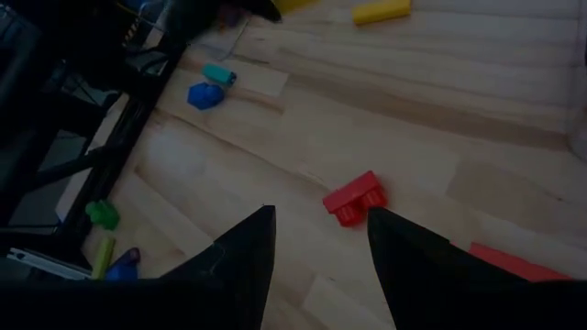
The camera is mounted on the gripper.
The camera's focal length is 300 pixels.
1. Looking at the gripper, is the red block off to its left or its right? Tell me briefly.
Should be right.
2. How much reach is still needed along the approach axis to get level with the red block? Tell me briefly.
7.5 inches from the fingertips.
